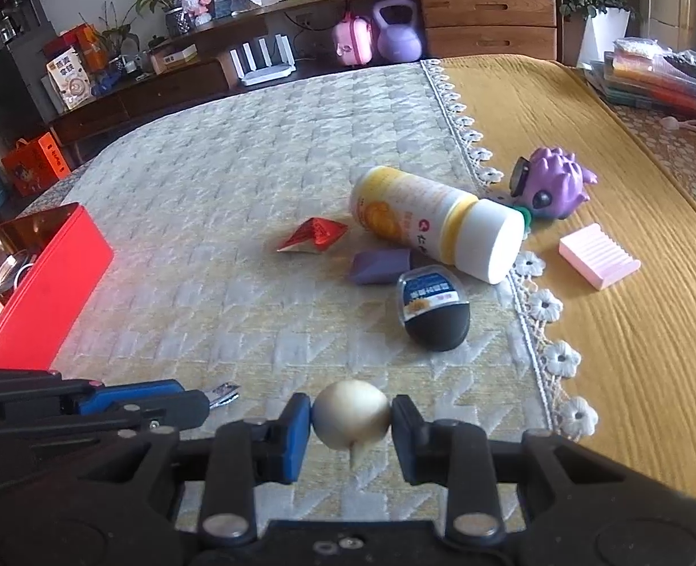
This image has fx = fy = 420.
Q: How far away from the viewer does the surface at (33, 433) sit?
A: 108 millimeters
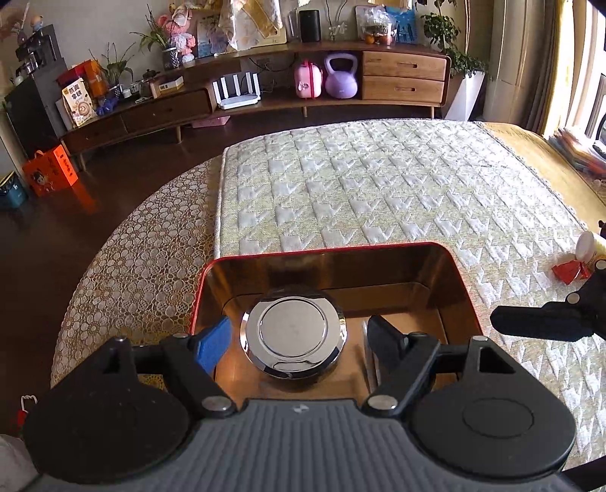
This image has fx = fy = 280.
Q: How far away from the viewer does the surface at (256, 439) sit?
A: 47 millimeters
